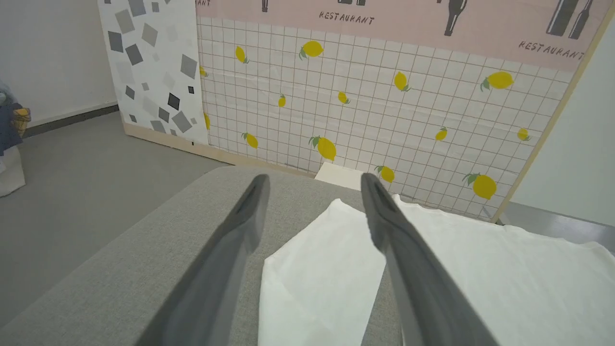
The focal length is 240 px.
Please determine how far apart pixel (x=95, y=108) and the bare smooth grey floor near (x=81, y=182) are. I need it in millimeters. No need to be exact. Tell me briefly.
798 mm or so.
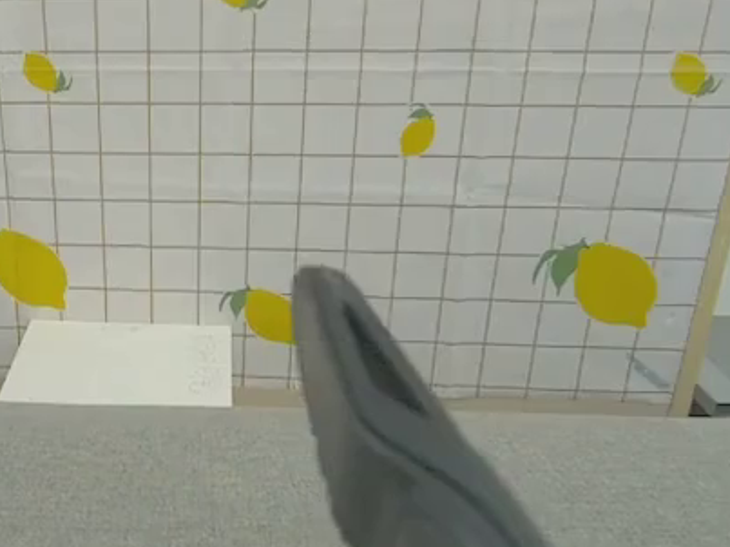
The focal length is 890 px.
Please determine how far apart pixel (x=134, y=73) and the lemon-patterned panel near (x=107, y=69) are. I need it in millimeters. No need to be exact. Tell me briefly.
27 mm or so.
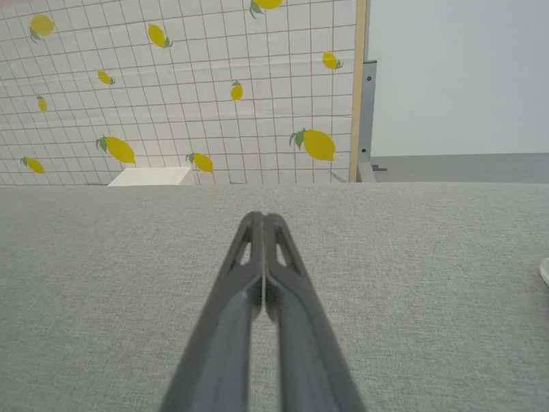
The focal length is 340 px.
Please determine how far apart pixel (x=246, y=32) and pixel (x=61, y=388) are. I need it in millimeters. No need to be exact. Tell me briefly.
763 mm or so.
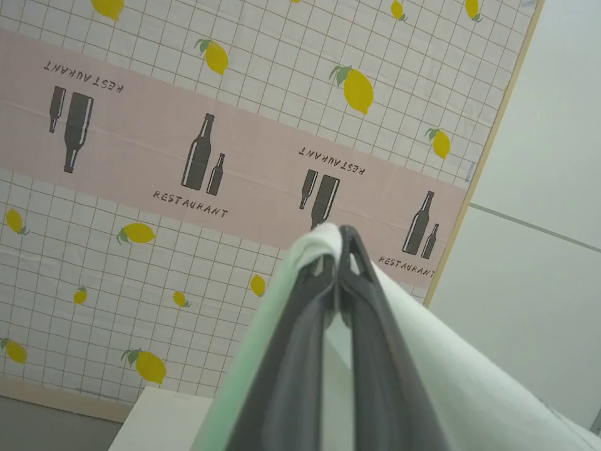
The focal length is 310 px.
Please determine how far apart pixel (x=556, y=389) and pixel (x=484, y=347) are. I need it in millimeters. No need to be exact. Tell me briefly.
466 mm or so.
